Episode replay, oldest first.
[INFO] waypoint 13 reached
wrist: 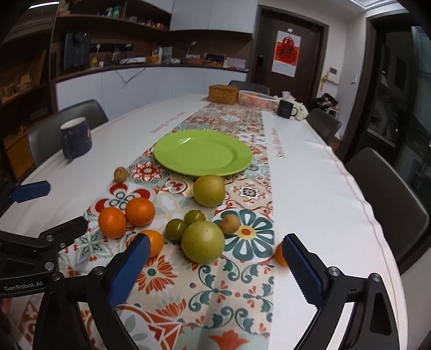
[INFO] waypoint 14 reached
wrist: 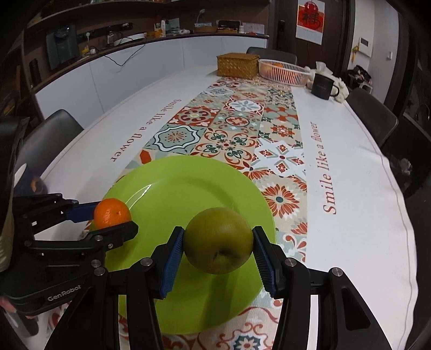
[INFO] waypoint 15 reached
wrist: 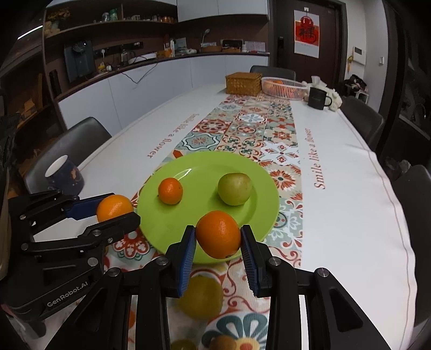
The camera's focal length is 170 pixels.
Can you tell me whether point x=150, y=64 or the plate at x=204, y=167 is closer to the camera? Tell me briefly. Going with the plate at x=204, y=167.
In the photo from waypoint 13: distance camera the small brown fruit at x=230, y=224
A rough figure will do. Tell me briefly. Looks like 8 inches.
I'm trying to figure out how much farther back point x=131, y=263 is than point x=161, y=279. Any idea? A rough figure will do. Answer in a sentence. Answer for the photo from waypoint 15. That's about 5 inches.
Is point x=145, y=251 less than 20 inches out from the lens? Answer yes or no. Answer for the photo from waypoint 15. Yes
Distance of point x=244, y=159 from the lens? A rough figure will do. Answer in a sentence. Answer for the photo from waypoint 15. That's 12 inches.
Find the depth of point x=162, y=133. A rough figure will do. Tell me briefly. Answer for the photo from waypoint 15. Approximately 18 inches.
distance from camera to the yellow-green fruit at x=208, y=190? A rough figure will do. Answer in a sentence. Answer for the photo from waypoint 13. I'd estimate 9 inches.
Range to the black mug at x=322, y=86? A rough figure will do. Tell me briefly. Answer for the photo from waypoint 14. Estimated at 19 inches.
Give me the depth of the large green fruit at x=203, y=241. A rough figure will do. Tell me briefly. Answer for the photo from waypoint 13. 7 inches, roughly.
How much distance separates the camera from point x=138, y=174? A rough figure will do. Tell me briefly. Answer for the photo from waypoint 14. Somewhere near 9 inches.
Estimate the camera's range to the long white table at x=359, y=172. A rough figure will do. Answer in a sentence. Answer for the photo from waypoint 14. That's 10 inches.
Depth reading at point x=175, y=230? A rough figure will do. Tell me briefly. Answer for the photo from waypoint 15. About 9 inches.
